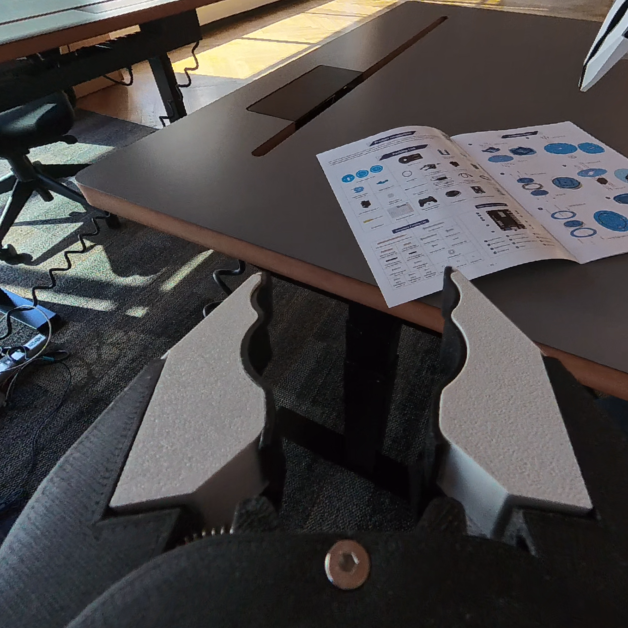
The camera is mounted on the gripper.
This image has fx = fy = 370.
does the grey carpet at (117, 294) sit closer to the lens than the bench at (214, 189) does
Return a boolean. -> False
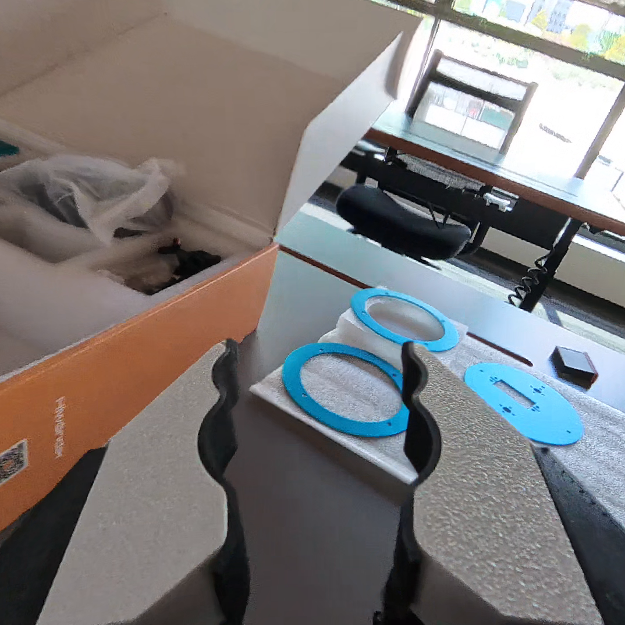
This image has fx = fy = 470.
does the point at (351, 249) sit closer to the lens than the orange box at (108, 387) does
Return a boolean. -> False
